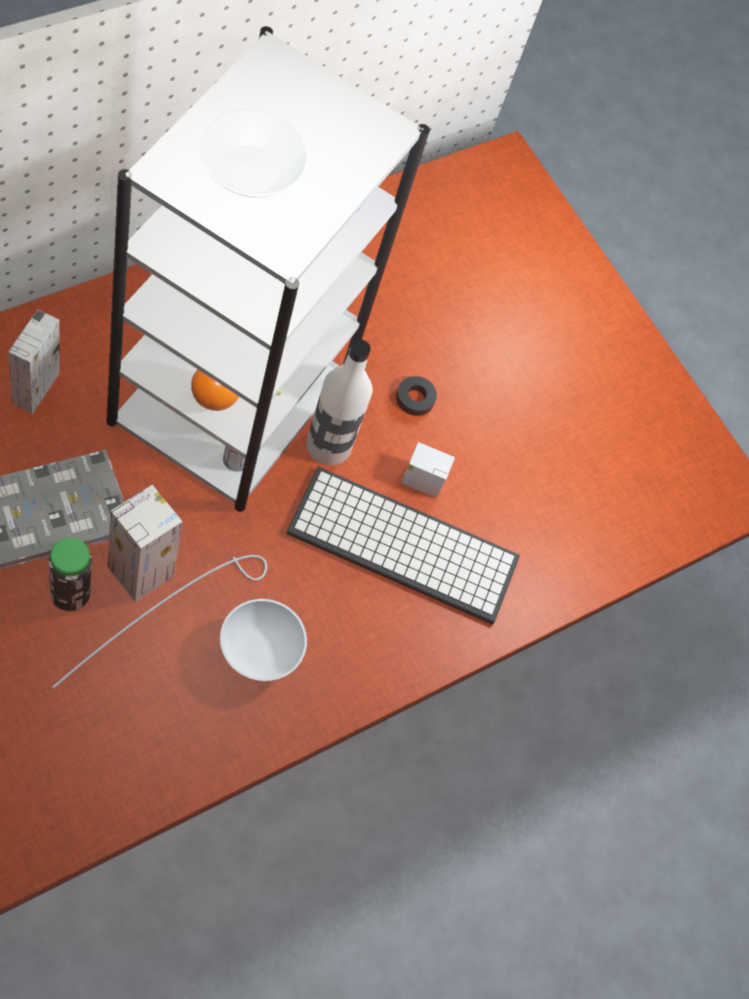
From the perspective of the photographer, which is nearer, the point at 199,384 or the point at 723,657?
the point at 199,384

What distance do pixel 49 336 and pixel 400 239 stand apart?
70.3 centimetres

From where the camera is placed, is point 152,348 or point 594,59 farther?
point 594,59

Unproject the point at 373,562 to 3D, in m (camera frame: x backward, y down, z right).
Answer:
(-2.341, 0.099, -0.002)

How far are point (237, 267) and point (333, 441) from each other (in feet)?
1.44

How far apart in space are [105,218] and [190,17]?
0.44 m

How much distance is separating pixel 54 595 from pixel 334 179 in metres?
0.76

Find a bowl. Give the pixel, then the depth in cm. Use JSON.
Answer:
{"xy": [263, 640], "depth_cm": 226.1}

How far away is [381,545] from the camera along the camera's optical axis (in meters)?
2.35

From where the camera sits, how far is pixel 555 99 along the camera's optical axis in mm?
3703

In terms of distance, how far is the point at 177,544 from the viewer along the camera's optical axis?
2.17 metres

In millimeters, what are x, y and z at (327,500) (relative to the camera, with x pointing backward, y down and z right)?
(-2372, 2, -76)

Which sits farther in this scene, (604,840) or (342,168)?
(604,840)

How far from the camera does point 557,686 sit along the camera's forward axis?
118.11 inches

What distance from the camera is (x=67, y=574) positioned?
210.5 cm

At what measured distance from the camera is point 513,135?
9.204 feet

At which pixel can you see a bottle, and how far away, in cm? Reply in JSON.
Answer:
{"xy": [340, 408], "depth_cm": 225.7}

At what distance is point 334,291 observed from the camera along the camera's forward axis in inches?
85.98

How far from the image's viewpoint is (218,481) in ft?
7.73
